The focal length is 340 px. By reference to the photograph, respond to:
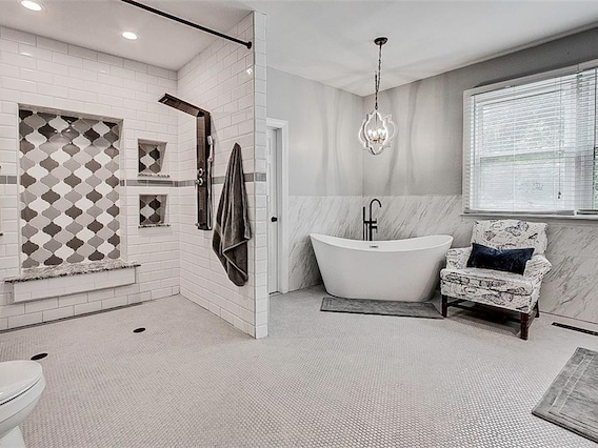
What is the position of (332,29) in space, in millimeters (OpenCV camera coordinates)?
(309, -1824, 3188)

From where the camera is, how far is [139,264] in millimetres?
3793

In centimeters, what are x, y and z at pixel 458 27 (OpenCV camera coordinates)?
(147, -182, 317)

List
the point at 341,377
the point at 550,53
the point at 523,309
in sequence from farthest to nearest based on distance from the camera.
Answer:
the point at 550,53 → the point at 523,309 → the point at 341,377

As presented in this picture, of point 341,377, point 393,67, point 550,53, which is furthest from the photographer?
point 393,67

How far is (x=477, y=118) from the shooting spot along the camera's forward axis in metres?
4.02

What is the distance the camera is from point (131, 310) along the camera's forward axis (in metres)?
3.61

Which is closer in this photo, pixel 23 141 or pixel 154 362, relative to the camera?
pixel 154 362

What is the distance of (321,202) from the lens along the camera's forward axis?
4723 millimetres

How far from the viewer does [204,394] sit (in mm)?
2064

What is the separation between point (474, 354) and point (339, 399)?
1.27m

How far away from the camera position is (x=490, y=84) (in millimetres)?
3878

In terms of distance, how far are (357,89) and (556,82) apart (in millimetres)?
2328

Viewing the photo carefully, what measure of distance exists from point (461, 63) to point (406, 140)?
1.09 m

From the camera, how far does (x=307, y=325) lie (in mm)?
3241

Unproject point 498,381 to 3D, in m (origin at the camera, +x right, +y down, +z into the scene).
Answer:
(1.31, 1.03, 2.25)

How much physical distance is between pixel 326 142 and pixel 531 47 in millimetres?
2452

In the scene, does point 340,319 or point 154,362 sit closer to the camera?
point 154,362

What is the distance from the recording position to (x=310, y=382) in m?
2.21

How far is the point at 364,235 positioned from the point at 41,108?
412 cm

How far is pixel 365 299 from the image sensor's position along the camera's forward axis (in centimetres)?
403

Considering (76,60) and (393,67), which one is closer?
(76,60)

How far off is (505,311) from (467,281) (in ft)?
2.14
